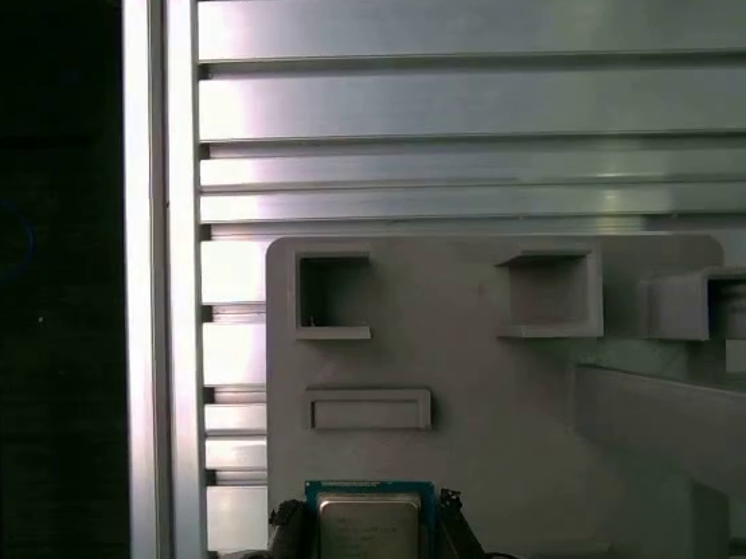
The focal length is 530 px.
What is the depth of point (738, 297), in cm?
22.3
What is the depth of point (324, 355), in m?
0.253
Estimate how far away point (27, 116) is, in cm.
112.3
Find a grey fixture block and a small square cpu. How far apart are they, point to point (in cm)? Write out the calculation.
Grey fixture block: pixel (690, 312), depth: about 21.8 cm
Small square cpu: pixel (375, 524), depth: about 15.0 cm
Difference across the image: about 14.8 cm
Depth difference = 21.8 - 15.0 = 6.8 cm
Distance = sqrt(difference across the image^2 + depth difference^2) = sqrt(14.8^2 + 6.8^2) = 16.3 cm
